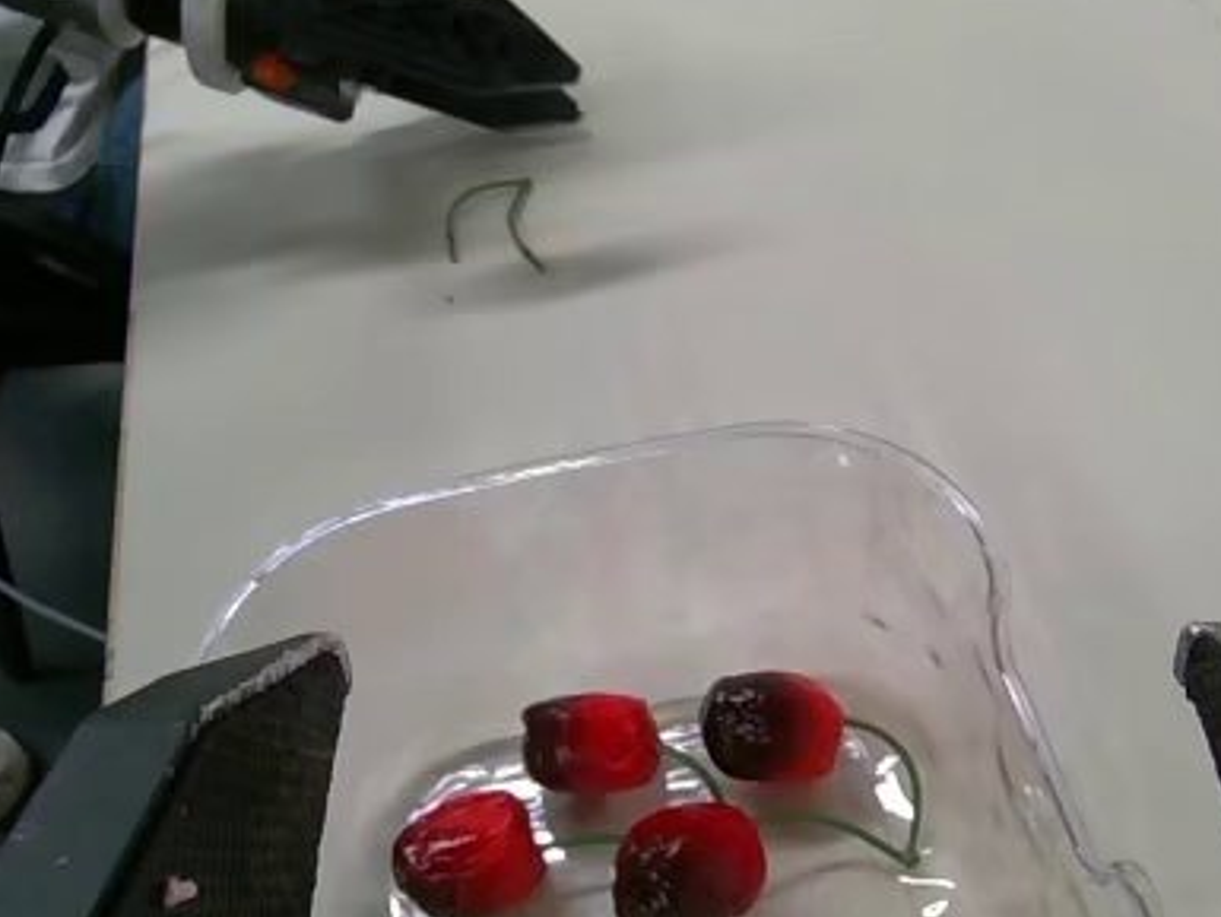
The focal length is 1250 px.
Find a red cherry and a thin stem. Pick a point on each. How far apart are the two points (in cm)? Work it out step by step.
Red cherry: pixel (470, 861), depth ≈ 26.3 cm
Thin stem: pixel (914, 782), depth ≈ 28.1 cm
Offset across the image ≈ 9.8 cm
Depth offset = 28.1 − 26.3 = 1.8 cm
Distance = √(offset across the image² + depth offset²) = √(9.8² + 1.8²) = 10.0 cm
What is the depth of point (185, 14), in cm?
38.9
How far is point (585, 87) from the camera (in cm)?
46.5
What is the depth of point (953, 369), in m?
0.359
